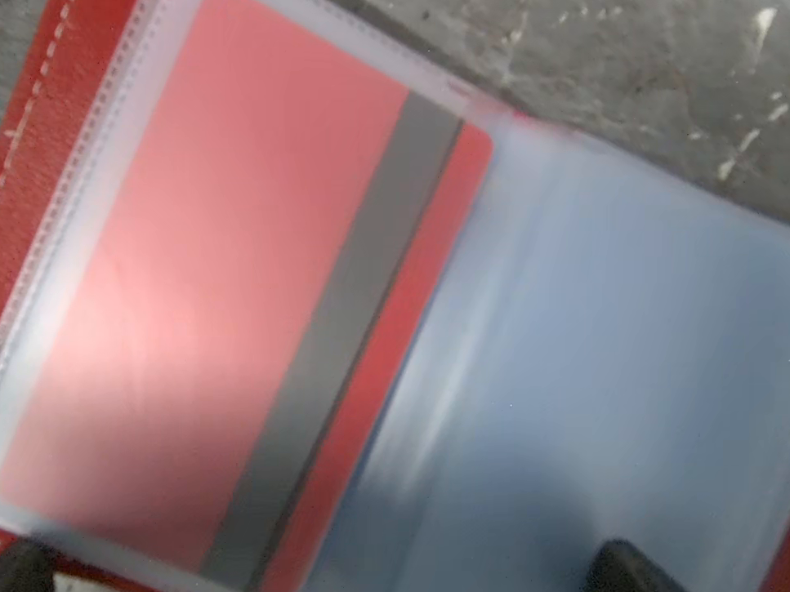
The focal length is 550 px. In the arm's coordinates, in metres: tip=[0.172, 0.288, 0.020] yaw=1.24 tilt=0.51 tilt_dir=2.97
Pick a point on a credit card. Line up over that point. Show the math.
Credit card: pixel (220, 305)
Spot straight below the gripper: (317, 562)
Gap right in the image ≈ -0.016 m
Gap up in the image ≈ 0.042 m
Image right, in the arm's axes = (cos(yaw), sin(yaw)) = (cos(1.24), sin(1.24)) = (0.325, 0.946)
Image up, in the arm's axes = (-sin(yaw), cos(yaw)) = (-0.946, 0.325)
Move = gap right * image right + gap up * image up = -0.016 * (0.325, 0.946) + 0.042 * (-0.946, 0.325) = (-0.045, -0.001) m
New position = tip + move = (0.172, 0.288) + (-0.045, -0.001) = (0.127, 0.287) m
Length of the move = sqrt((-0.045)^2 + (-0.001)^2) = 0.045 m
Already lined up (within 0.02 m)? 0.045 >= 0.02, so no
